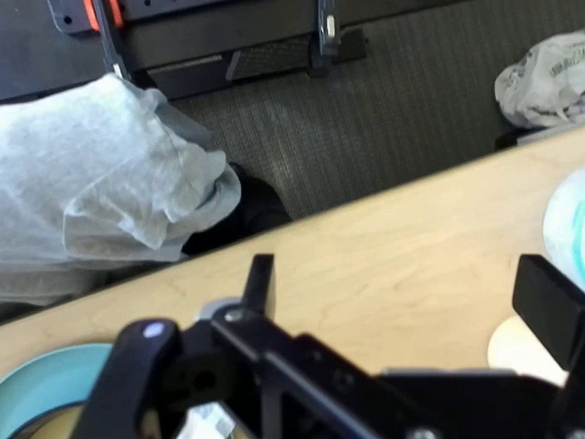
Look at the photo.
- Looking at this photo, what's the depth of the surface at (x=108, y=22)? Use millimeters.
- 431 millimetres
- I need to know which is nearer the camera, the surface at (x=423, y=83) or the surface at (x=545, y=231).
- The surface at (x=545, y=231)
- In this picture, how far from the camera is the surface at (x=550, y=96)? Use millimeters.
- 1232 millimetres
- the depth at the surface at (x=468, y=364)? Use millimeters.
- 491 millimetres
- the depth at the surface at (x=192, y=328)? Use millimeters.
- 119 millimetres
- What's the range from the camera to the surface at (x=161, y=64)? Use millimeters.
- 464 millimetres
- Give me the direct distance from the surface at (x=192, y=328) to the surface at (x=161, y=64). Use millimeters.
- 407 millimetres
